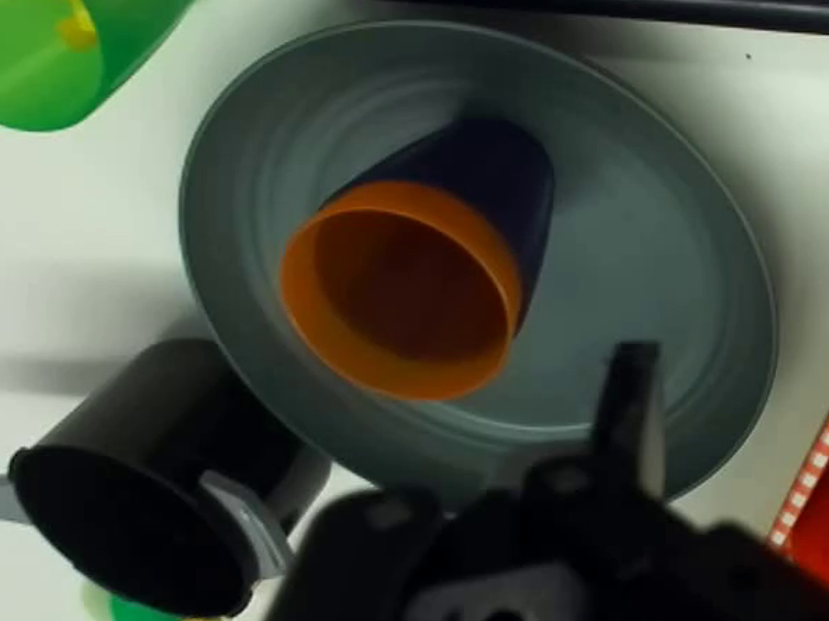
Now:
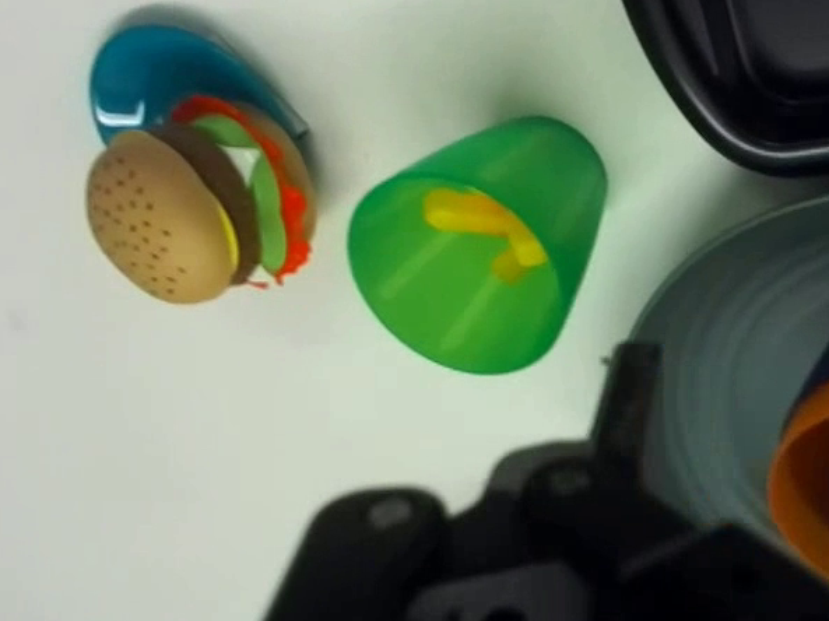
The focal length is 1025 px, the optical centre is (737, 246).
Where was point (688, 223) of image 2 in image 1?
[286, 31]
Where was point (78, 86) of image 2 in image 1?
out of view
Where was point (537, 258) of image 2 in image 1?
[89, 24]
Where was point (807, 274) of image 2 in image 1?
[393, 102]
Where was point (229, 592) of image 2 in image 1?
out of view
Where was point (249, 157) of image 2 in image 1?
out of view
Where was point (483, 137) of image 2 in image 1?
out of view
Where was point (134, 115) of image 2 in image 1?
out of view
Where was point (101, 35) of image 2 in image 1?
out of view
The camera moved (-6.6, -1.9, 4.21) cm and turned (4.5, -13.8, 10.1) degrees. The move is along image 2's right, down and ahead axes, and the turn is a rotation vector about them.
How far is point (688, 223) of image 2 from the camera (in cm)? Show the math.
In image 1: (286, 31)
Lens distortion: small
With the camera's turn undone = (286, 31) rotated by (-4.5, 13.8, -10.1) degrees = (539, 181)
Disparity in x = 539 - 688 = -149 px
Pixels from centre = 539 - 737 = -198 px
Depth = (focal length * move right - pixels from centre * move ahead) / disparity = (1025 * (-6.6) - (-198) * 4.21) / (-149) = (-6765 - (-833.58)) / (-149) = -5931.42 / (-149) = 39.8 cm
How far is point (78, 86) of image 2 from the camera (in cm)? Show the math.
In image 1: out of view, so can't triangulate
Depth ≈ 44.0 cm
